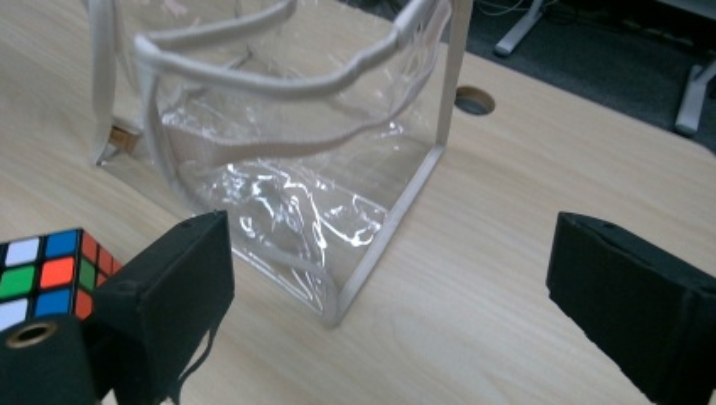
depth from camera for the bag at (287, 169)
Roughly is fine. Say it as you would aloud.
Thirteen inches

Quick one: depth of the spot at (401, 125)? Roughly is fine. Say it as you would aloud.
Fourteen inches

Report the depth value at the spot at (367, 286). Roughly is fine. Say it as you would aloud.
Ten inches

Tell me which of the spot at (331, 186) and the spot at (674, 311) sits nearer to the lens.
The spot at (674, 311)

